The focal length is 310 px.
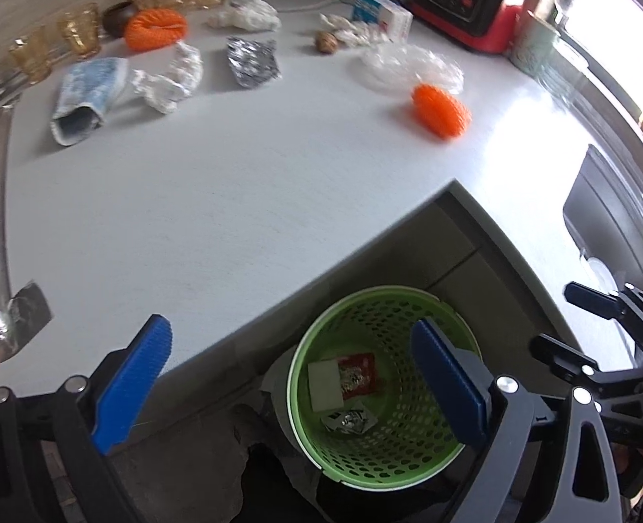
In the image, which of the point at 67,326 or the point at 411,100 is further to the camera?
the point at 411,100

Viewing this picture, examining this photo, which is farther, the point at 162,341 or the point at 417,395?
the point at 417,395

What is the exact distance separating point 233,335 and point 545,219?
0.35m

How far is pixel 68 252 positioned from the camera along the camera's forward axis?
19.4cm

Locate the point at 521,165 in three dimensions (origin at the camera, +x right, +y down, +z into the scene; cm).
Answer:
(26.3, -11.7, 32.3)

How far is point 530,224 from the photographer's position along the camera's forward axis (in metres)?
0.28

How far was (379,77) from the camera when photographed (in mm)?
333

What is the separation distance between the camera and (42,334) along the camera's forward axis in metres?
0.16

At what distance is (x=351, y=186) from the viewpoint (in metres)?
0.26

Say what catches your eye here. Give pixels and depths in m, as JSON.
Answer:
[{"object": "blue-white pouch", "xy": [89, 98], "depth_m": 0.221}, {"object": "foil bag", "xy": [252, 62], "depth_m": 0.322}, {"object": "crumpled white wrapper", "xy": [171, 83], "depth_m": 0.238}, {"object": "white tissue wad", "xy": [245, 14], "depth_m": 0.333}, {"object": "small box", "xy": [383, 14], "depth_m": 0.354}]

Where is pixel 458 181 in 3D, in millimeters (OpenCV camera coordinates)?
(141, -78, 286)

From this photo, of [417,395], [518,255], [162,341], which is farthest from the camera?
[417,395]

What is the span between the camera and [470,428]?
0.07 m

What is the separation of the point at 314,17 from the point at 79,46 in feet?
1.35

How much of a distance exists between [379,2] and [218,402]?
107.7 centimetres

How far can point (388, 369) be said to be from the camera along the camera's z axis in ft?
1.93

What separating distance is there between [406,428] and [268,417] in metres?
0.52

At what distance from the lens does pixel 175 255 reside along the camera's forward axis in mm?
211
